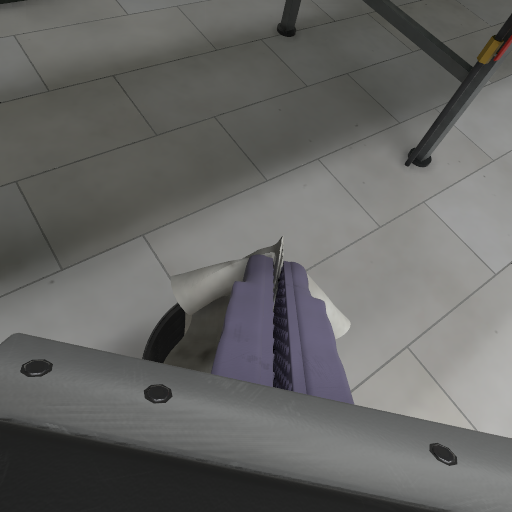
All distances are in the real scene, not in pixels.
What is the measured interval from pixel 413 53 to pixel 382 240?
0.914m

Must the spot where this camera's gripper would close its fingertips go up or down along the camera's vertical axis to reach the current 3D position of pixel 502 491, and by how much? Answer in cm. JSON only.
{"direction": "down", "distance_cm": 2.6}

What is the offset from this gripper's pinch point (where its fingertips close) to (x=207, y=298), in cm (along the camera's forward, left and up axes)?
(0.3, 3.1, -0.8)

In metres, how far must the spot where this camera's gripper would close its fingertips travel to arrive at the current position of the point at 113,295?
0.683

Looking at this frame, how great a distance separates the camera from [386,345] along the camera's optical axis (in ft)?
2.773

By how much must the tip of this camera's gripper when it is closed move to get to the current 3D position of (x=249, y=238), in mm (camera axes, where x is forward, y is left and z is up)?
(737, 23, 54)

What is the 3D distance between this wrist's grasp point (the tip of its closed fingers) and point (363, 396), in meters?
0.686

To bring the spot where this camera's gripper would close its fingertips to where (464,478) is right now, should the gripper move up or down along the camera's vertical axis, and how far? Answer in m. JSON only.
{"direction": "down", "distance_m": 0.024}

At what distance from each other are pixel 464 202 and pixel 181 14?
1112 mm

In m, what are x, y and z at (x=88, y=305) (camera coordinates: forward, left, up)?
(0.775, 0.335, -0.099)

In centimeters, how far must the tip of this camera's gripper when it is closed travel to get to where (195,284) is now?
3.7

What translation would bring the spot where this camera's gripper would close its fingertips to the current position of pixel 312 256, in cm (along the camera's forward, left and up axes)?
(74.3, -12.8, 1.1)

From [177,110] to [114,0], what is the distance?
0.558 metres

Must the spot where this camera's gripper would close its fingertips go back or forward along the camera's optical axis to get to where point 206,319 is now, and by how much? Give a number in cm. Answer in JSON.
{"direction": "forward", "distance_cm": 2.3}

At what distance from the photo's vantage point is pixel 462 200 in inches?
43.87

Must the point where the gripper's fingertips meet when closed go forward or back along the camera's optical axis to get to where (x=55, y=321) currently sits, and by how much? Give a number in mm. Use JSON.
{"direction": "forward", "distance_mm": 564}

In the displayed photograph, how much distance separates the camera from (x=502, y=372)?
861 millimetres

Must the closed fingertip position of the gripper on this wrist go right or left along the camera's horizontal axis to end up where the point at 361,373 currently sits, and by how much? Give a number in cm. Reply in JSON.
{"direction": "right", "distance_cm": 21.1}

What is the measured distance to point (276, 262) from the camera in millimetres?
178

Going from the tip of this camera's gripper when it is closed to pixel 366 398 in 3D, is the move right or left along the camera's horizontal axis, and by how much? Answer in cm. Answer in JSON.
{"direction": "right", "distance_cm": 21.5}
